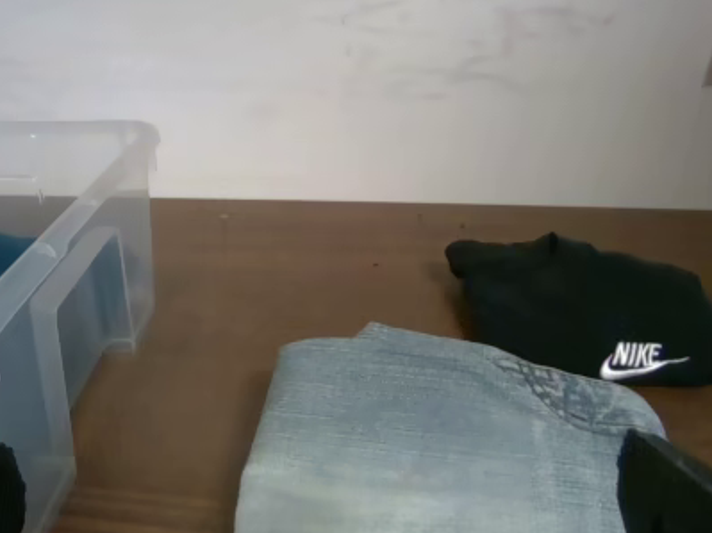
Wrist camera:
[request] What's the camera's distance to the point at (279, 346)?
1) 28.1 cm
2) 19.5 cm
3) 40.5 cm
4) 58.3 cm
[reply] 3)
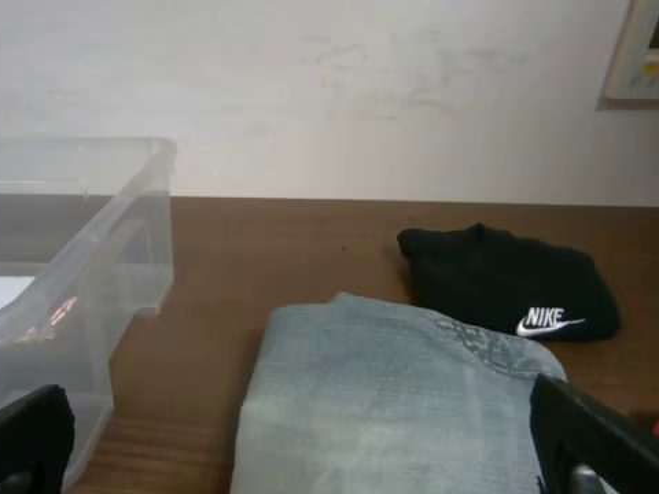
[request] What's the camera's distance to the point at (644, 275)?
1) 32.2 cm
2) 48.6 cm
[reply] 2)
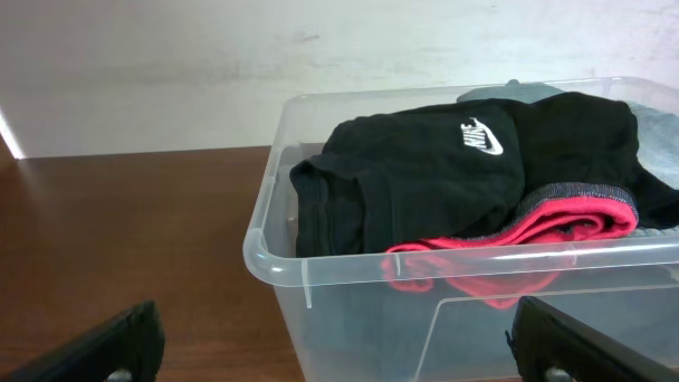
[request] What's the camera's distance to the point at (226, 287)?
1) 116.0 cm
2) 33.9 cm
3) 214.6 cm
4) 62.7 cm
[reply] 2)
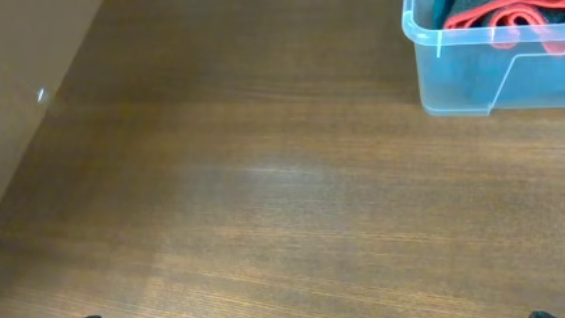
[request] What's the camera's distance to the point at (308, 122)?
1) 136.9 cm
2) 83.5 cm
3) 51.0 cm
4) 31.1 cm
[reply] 3)
